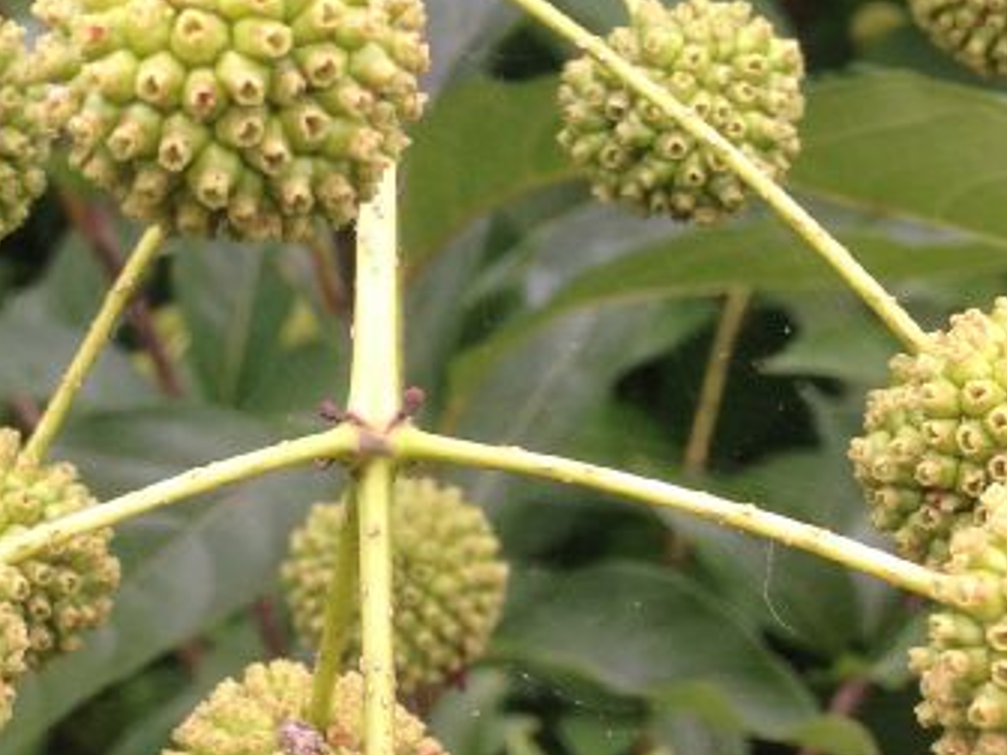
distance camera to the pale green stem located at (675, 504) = 14.6 centimetres
